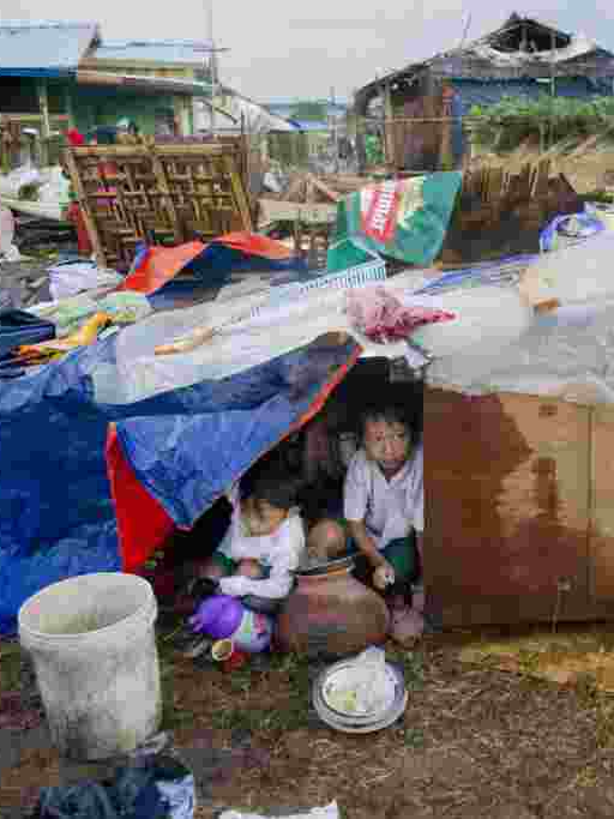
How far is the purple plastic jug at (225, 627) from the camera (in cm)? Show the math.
Edge pixels: (189, 617), (271, 639)
True size ~ 34.2 cm
Size in the image = sqrt((271 - 189)**2 + (639 - 617)**2) = 85 px
Focal length ~ 820 px
Depth = focal length * true size / size in the image = 820 * 34.2 / 85 = 329.9 cm
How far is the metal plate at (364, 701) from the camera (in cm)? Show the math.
Edge pixels: (310, 696), (407, 696)
True size ~ 35.0 cm
Size in the image = 407 - 310 = 97 px
Depth = focal length * true size / size in the image = 820 * 35.0 / 97 = 295.9 cm
